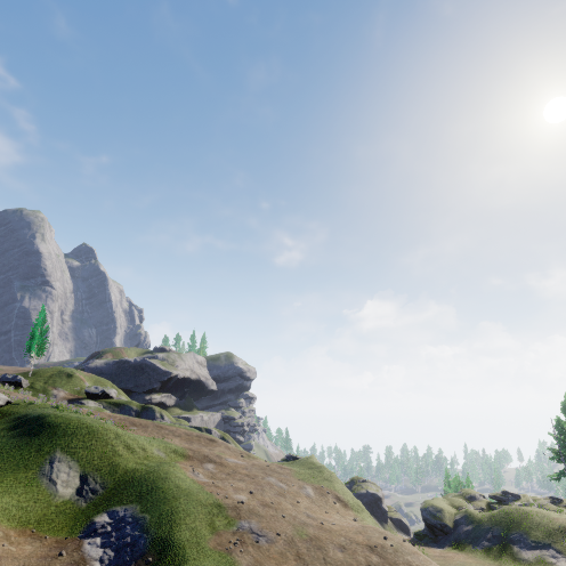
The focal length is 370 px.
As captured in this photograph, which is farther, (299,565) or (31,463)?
(31,463)

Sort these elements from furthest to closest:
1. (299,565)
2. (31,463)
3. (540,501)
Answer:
1. (540,501)
2. (31,463)
3. (299,565)

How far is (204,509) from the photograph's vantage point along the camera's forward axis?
20.0 metres

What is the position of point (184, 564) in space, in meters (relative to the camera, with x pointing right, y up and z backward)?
(-4.38, -12.64, -15.54)

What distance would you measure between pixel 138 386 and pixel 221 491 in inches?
1913

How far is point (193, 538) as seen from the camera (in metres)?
17.5

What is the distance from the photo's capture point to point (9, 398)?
31.6 m

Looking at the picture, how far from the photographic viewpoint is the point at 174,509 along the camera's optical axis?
64.3ft

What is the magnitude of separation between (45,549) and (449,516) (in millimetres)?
31272

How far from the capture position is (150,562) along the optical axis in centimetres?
1628

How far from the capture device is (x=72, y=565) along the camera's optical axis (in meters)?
16.3

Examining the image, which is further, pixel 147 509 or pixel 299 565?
pixel 147 509

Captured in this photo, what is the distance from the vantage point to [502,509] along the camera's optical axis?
91.3 feet

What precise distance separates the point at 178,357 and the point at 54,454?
53.7 metres

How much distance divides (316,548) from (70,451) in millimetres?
17589

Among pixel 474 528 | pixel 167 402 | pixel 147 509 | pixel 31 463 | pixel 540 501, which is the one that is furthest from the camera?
pixel 167 402

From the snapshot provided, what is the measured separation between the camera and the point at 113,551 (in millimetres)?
17256

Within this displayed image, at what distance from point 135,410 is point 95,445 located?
23.8 m

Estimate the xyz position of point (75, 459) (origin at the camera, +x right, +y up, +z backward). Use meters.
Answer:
(-13.62, -11.83, -24.08)

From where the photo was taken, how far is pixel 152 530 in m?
18.2

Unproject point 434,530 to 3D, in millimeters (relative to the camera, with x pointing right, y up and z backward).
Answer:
(13849, -22732, -30713)

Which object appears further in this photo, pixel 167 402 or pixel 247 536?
pixel 167 402

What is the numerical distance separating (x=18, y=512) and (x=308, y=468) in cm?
2017
